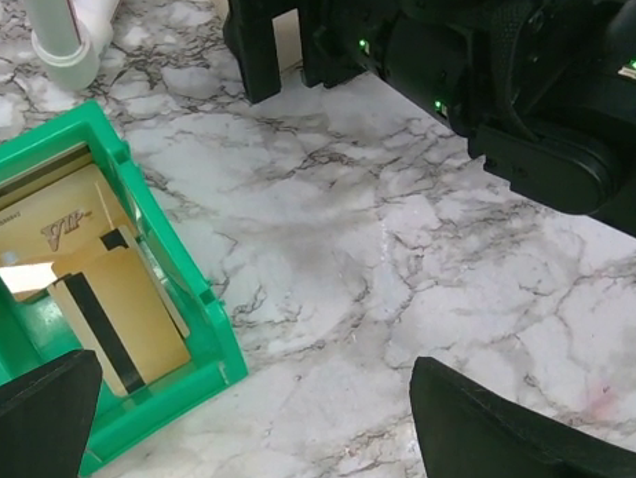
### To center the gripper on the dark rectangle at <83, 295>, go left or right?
I'm going with left.

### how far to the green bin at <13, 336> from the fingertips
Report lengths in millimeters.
I'd put it at 221mm.

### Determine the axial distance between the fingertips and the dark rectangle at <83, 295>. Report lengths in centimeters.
Roughly 14.0cm ahead of the tips.

